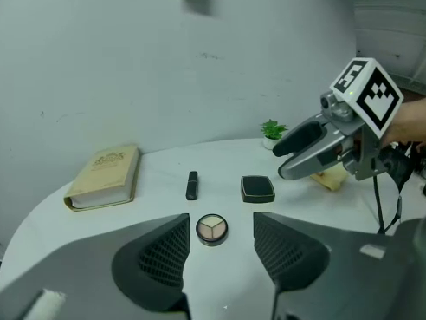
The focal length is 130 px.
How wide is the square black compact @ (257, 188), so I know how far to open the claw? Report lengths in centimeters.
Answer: I'd say 6.9 centimeters.
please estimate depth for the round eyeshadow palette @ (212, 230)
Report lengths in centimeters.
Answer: Around 18.1 centimeters.
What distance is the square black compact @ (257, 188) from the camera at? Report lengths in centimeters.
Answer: The square black compact @ (257, 188) sits about 25.9 centimeters away.
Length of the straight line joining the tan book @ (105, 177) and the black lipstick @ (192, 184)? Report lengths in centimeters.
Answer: Around 19.8 centimeters.
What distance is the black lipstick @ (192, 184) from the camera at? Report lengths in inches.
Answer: Somewhere near 10.4 inches.
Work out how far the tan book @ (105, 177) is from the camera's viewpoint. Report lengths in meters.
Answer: Roughly 0.227 meters.
